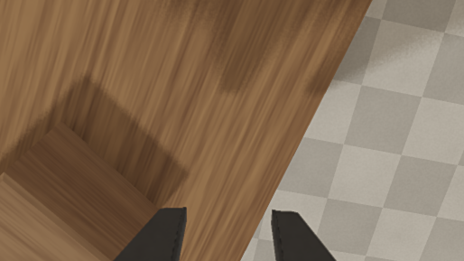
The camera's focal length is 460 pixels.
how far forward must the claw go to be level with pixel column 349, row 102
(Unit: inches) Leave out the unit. 2.3
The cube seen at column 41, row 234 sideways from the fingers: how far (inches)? left 2.0
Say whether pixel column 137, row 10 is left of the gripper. yes
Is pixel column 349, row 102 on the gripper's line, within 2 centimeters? no
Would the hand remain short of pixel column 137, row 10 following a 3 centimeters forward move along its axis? yes
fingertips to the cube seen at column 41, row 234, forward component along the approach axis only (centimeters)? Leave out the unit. 0.5
